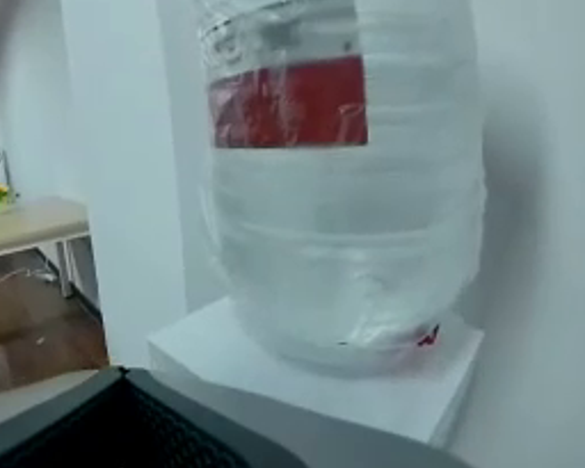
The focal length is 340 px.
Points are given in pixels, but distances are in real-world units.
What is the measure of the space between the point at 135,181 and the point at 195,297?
289 millimetres

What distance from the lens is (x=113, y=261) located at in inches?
35.71

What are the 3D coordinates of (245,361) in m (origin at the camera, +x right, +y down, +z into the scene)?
(-0.045, 0.140, 0.378)

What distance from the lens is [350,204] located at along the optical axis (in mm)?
276

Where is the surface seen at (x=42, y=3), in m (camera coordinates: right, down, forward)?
(-1.233, -1.296, 1.295)

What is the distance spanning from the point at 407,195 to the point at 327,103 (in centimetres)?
8.7

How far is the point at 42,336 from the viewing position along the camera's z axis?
1.595 metres

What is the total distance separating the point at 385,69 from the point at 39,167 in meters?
2.432

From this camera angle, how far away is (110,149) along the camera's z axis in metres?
0.744

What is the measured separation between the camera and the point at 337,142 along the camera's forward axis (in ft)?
0.848

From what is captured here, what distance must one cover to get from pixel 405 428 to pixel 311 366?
0.105 meters

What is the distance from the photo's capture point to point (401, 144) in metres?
0.255

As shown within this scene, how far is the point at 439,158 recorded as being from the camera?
0.853 ft

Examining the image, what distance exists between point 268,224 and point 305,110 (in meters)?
0.104

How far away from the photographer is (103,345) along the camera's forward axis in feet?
5.322

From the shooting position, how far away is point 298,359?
1.173ft

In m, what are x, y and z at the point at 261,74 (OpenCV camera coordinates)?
(-0.017, -0.122, 0.257)

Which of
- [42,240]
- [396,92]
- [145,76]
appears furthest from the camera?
[42,240]

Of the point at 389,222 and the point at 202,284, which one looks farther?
the point at 202,284

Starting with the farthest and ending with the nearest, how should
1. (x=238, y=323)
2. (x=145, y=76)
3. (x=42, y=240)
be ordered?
(x=42, y=240), (x=145, y=76), (x=238, y=323)

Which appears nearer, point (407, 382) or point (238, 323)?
point (407, 382)

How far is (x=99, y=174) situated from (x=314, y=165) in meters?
0.780

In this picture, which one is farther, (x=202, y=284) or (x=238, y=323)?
(x=202, y=284)
